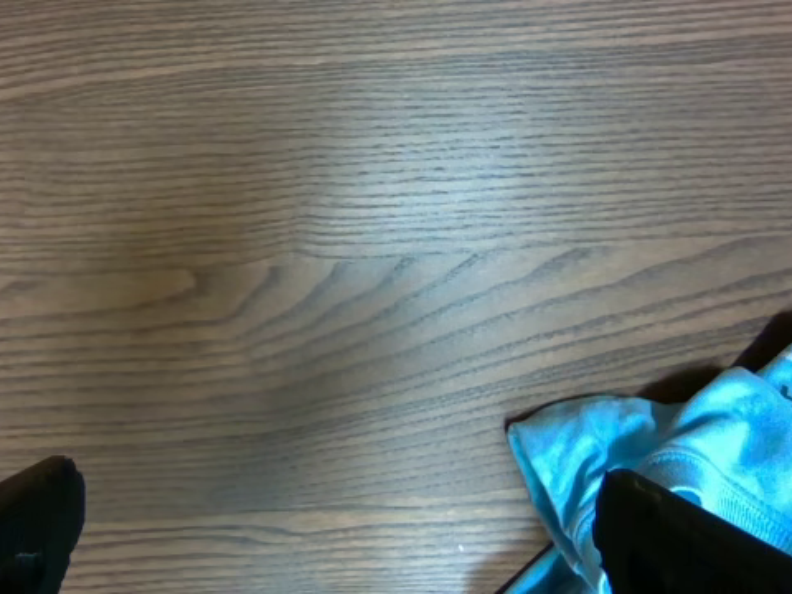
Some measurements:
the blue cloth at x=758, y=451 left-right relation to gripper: Right
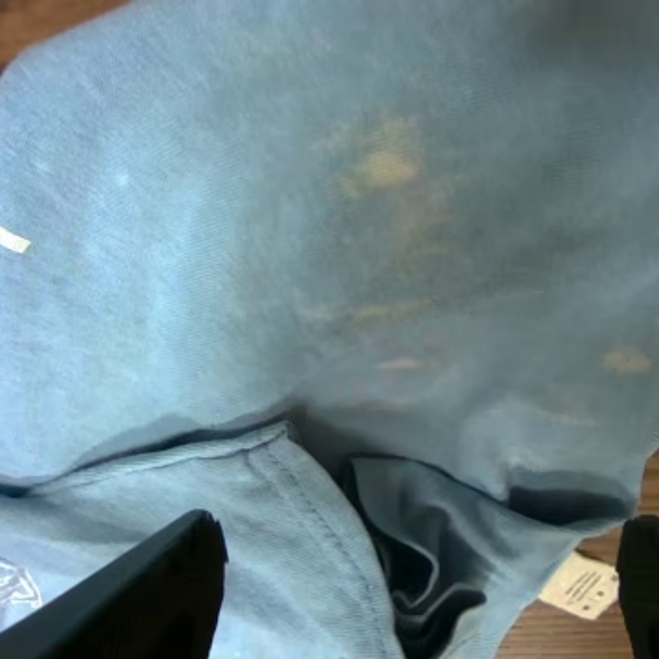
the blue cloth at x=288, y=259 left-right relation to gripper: Left
